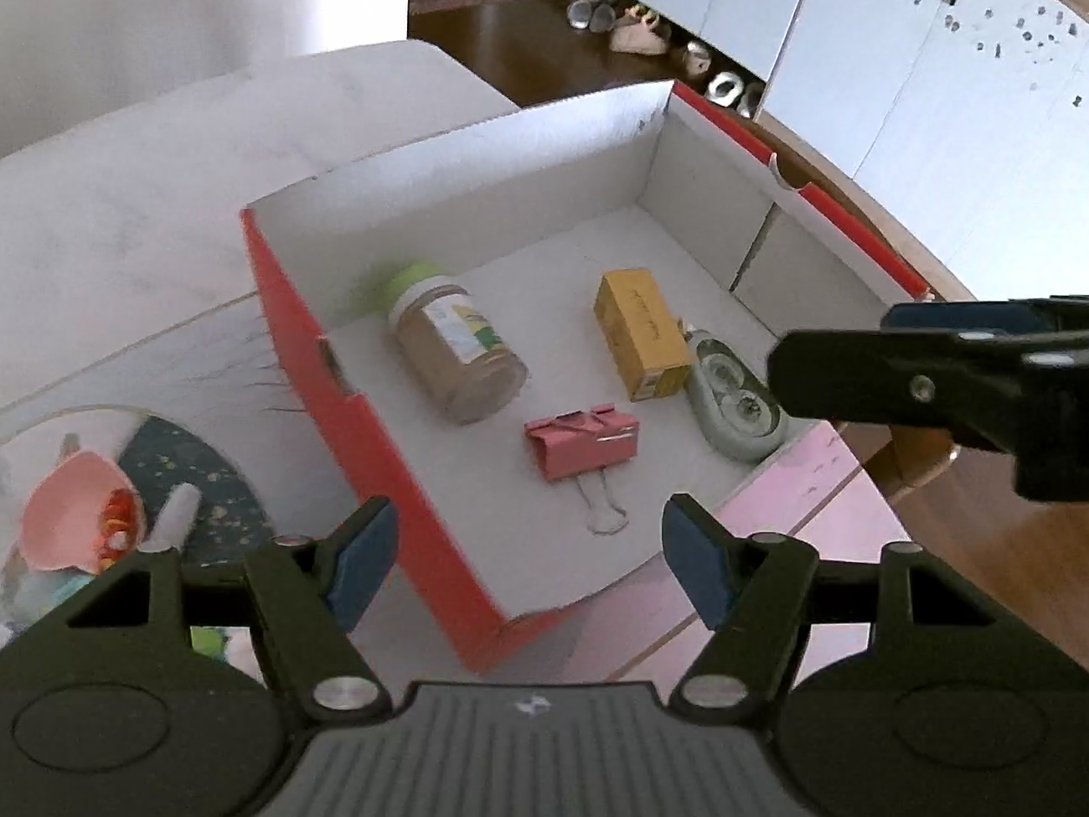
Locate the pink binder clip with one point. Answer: 582,443
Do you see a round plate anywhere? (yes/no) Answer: Yes.
